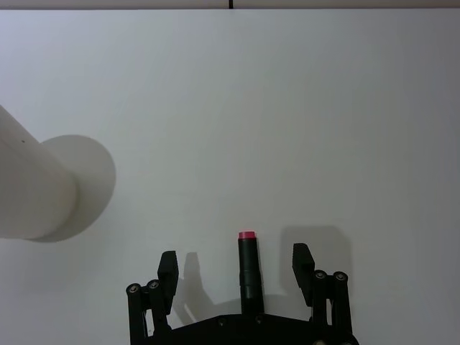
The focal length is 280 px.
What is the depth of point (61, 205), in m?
0.207
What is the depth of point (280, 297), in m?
0.212
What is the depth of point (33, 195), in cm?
17.2
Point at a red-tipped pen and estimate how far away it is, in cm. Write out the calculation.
Location: (246, 273)
Opposite edges: (239, 274), (261, 273)
Span in the image = √((261 - 239)² + (274 - 273)²) = 22 px
Real span ≈ 1.5 cm
Depth = focal length × real span / span in the image = 280 × 1.5 / 22 = 19.1 cm
